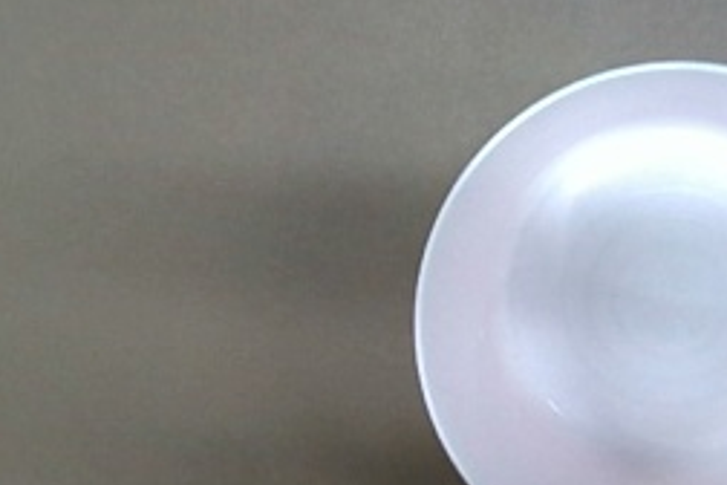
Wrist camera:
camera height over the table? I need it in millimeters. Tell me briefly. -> The camera is at 303 millimetres.
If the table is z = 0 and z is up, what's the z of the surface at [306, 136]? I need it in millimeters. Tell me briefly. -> It's 0 millimetres up.
